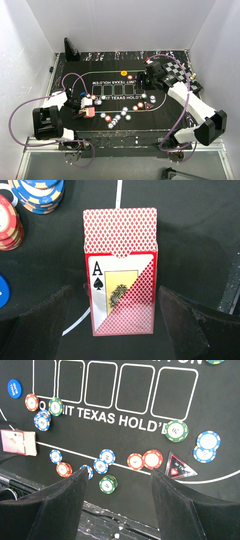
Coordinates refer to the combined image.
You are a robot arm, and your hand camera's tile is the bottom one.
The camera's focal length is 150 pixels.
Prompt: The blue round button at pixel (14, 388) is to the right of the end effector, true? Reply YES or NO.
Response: NO.

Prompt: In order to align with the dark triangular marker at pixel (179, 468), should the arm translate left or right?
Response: Right.

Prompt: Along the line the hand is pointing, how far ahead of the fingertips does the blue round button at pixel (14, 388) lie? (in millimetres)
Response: 307 millimetres.

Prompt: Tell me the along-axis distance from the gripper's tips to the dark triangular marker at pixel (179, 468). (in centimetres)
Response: 8.8 centimetres.

